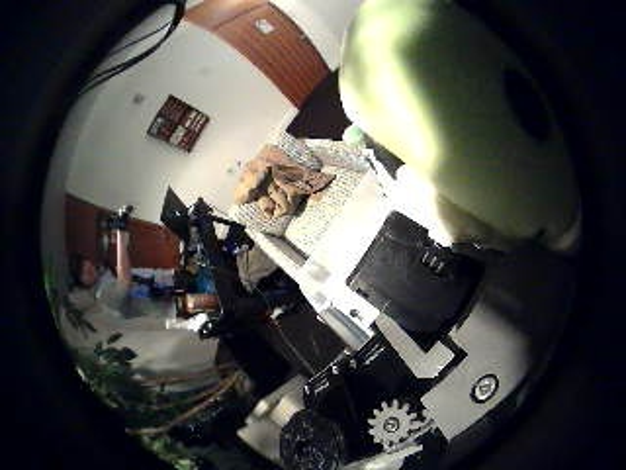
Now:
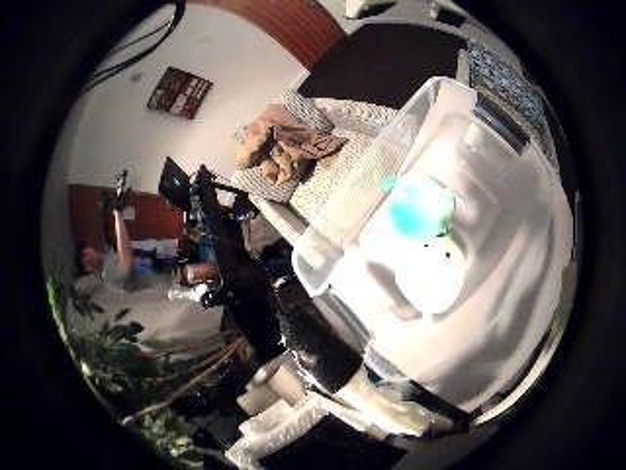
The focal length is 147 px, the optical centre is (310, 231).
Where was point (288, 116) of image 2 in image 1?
[283, 156]
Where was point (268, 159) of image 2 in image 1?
[265, 195]
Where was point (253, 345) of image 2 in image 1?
[252, 378]
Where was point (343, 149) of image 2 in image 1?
[331, 185]
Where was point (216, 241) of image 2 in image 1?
[215, 272]
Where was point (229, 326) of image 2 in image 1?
[225, 359]
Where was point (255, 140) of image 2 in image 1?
[253, 177]
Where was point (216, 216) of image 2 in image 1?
[213, 247]
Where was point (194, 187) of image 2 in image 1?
[192, 218]
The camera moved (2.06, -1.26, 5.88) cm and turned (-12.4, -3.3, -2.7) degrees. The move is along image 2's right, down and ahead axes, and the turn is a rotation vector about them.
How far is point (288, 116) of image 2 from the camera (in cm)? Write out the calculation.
In image 1: (283, 156)
Lens distortion: too large to triangulate
Depth by eye ≈ 64.4 cm
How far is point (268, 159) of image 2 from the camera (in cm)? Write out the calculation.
In image 1: (265, 195)
Lens distortion: small
With the camera's turn undone = (265, 195) rotated by (12.4, 3.3, 2.7) degrees = (273, 158)
Parallax in x = 273 - 268 = 5 px, too small to triangulate
Depth by eye ≈ 70.7 cm
